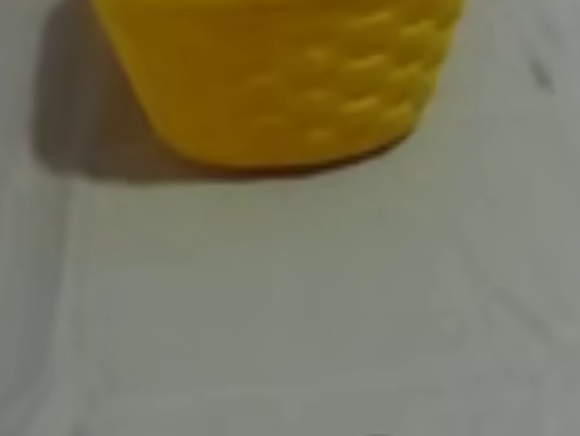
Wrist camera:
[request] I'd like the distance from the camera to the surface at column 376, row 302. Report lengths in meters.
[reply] around 0.396 meters
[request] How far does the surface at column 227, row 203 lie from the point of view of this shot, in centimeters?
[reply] around 45.2 centimeters
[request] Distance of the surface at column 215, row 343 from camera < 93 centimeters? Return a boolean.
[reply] true
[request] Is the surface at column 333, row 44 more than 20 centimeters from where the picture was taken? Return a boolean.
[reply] true
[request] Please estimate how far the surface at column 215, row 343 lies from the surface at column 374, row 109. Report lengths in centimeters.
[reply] around 14.1 centimeters
